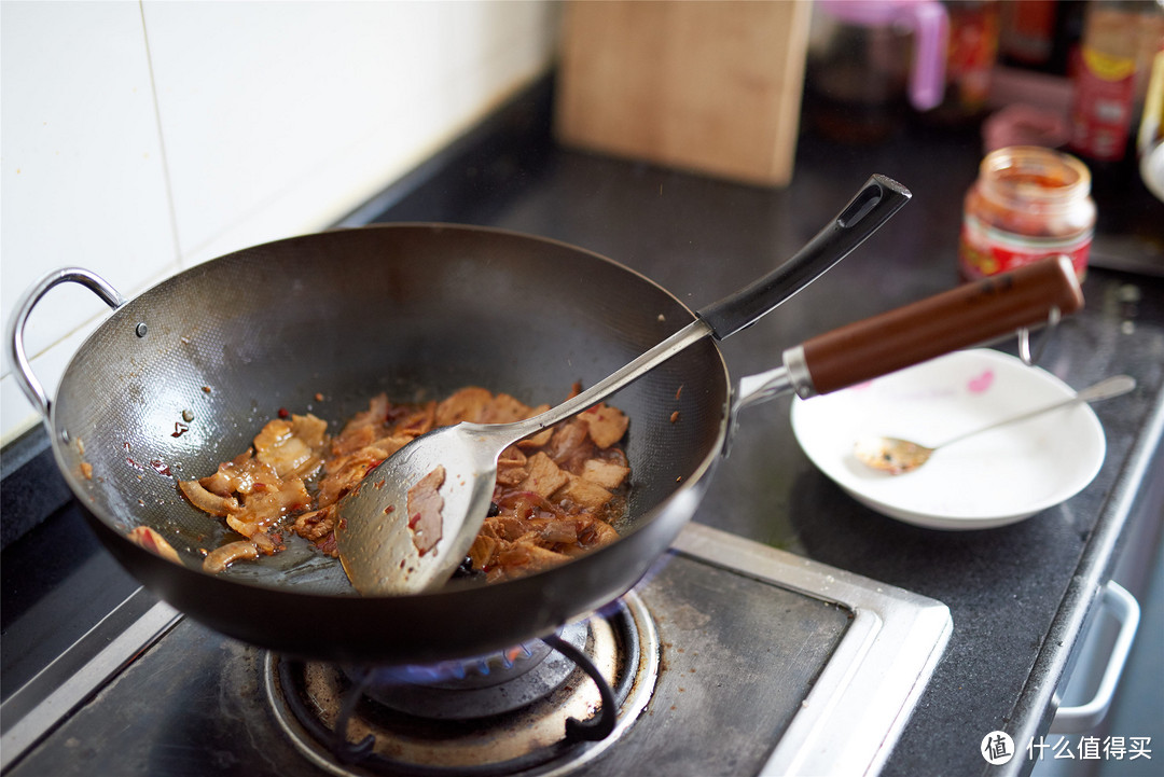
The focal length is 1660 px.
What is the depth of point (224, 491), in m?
0.814
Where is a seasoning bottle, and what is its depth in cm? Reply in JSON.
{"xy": [1026, 211], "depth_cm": 103.1}
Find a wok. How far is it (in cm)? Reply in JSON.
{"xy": [352, 355], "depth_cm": 89.6}
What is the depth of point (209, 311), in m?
0.836
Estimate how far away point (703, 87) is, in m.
1.156
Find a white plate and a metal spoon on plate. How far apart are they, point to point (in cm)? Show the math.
White plate: pixel (969, 463), depth ≈ 92.3 cm
Metal spoon on plate: pixel (920, 454), depth ≈ 92.0 cm
Difference in the image plane ≈ 2.8 cm
Depth difference = 92.3 − 92.0 = 0.3 cm
Straight-line distance = √(difference in the image plane² + depth difference²) = √(2.8² + 0.3²) = 2.8 cm
